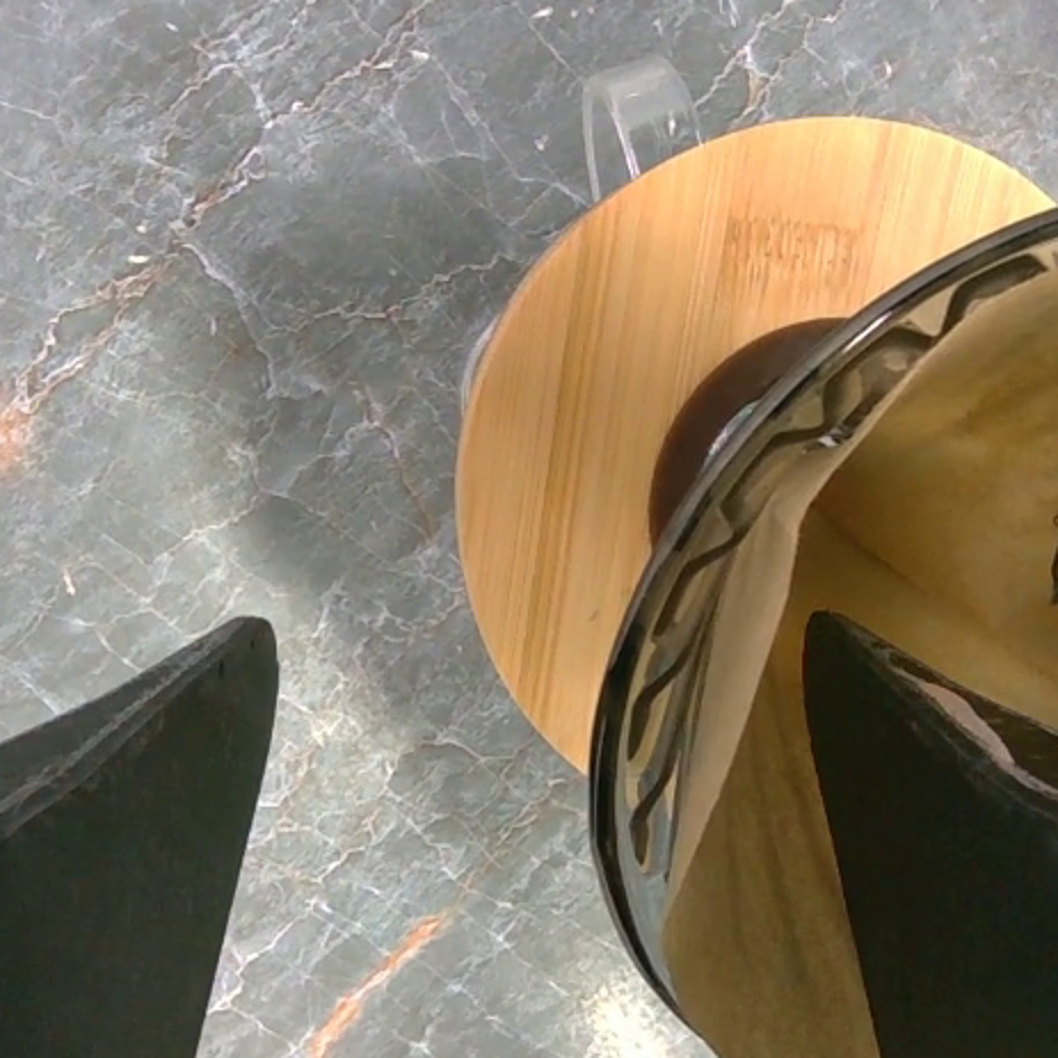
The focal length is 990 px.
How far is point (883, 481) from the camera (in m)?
0.143
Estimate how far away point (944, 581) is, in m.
0.145
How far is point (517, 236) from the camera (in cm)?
23.7
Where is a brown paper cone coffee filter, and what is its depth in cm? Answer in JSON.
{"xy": [1052, 421], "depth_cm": 12.5}
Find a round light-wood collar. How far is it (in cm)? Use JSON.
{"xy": [592, 401], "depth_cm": 15.3}
